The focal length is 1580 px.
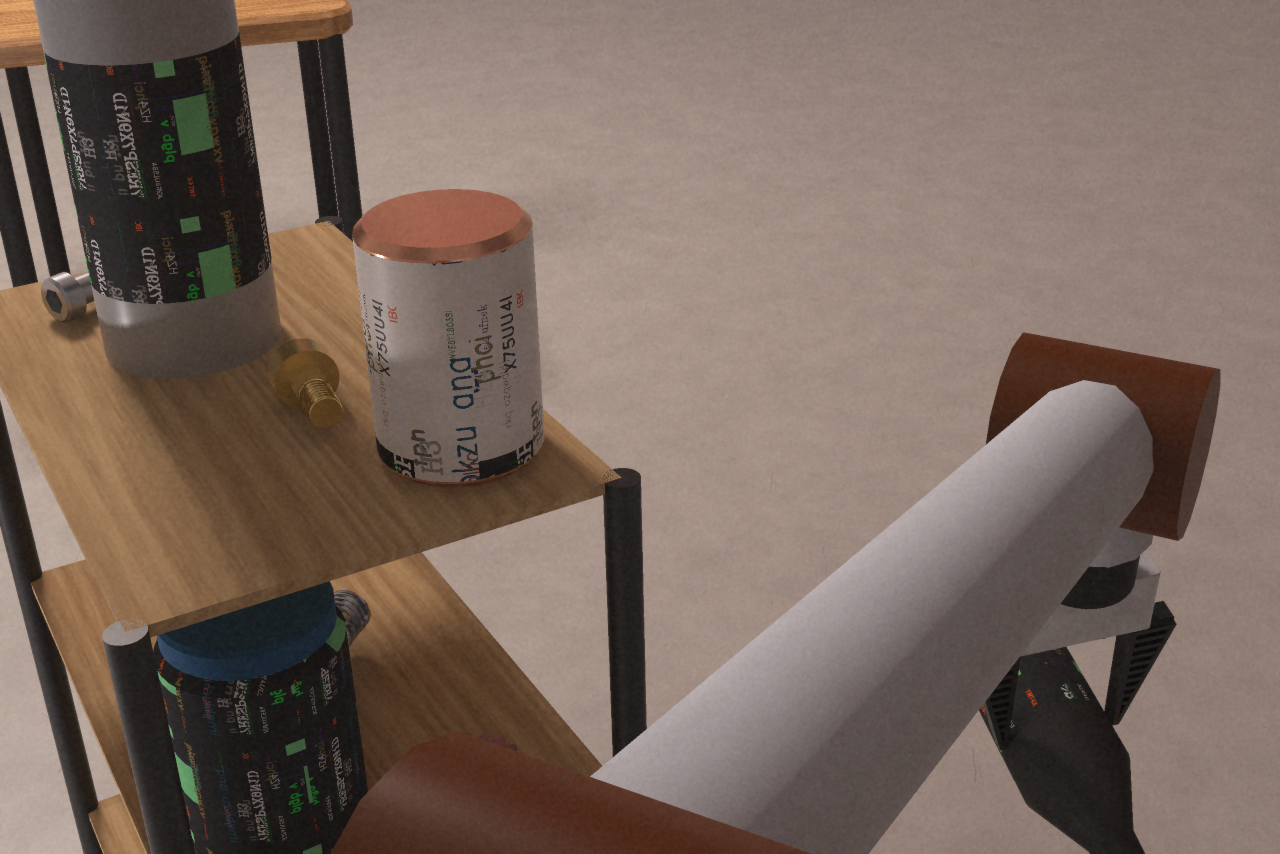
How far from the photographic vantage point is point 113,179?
0.722 m

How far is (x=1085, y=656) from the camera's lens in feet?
4.786

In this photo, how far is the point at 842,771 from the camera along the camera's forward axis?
47.8 centimetres

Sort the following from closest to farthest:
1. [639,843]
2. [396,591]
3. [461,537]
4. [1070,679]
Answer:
[639,843] < [461,537] < [396,591] < [1070,679]

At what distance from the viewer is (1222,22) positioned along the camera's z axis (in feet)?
11.138

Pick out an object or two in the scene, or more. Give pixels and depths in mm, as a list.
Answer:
- bolt (307, 380): 716 mm
- can (451, 335): 635 mm

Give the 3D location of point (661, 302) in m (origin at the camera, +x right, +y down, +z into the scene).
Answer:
(0.030, -0.172, 2.173)

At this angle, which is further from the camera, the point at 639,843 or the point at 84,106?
the point at 84,106

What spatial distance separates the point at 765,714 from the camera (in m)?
0.477

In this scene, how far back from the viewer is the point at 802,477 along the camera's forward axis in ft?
5.750

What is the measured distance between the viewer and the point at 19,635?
152.1 centimetres

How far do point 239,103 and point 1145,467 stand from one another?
1.630ft

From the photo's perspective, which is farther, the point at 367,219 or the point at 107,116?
the point at 107,116

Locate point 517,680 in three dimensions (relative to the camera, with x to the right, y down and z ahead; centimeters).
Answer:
(-6.6, 13.7, 84.9)

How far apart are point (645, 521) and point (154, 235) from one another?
3.252 ft

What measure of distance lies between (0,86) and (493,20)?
104.9 centimetres

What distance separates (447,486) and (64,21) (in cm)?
26.5

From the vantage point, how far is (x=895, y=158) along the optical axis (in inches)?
105.21
